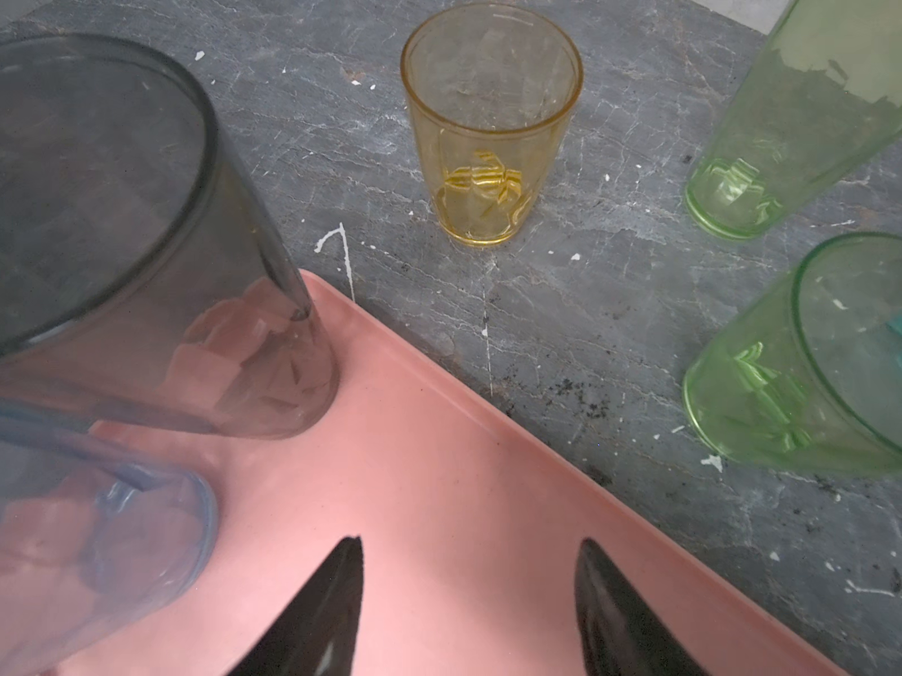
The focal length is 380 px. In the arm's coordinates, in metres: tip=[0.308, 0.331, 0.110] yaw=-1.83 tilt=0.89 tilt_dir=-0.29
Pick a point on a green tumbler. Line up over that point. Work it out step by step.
Green tumbler: at (858, 66)
Where the gripper would land: (456, 536)
Error right in the picture ≈ 0.161 m
Error up in the picture ≈ 0.164 m
Picture right, in the arm's axes = (cos(yaw), sin(yaw)) = (cos(-1.83), sin(-1.83)) = (-0.256, -0.967)
Picture up, in the arm's axes = (-sin(yaw), cos(yaw)) = (0.967, -0.256)
Move = error right * picture right + error up * picture up = 0.161 * (-0.256, -0.967) + 0.164 * (0.967, -0.256) = (0.117, -0.198) m
Goal = tip + move = (0.308, 0.331) + (0.117, -0.198) = (0.425, 0.133) m
Distance to move = sqrt(0.117^2 + (-0.198)^2) = 0.230 m
Already lined up (within 0.02 m)? 0.230 >= 0.02, so no
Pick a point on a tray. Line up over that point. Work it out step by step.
Tray: at (471, 512)
Where the gripper would land: (456, 536)
Error right in the picture ≈ 0.008 m
Error up in the picture ≈ 0.010 m
Picture right, in the arm's axes = (cos(yaw), sin(yaw)) = (cos(-1.83), sin(-1.83)) = (-0.256, -0.967)
Picture up, in the arm's axes = (-sin(yaw), cos(yaw)) = (0.967, -0.256)
Move = error right * picture right + error up * picture up = 0.008 * (-0.256, -0.967) + 0.010 * (0.967, -0.256) = (0.008, -0.010) m
Goal = tip + move = (0.308, 0.331) + (0.008, -0.010) = (0.316, 0.321) m
Distance to move = sqrt(0.008^2 + (-0.010)^2) = 0.013 m
Already lined up (within 0.02 m)? 0.013 < 0.02, so yes
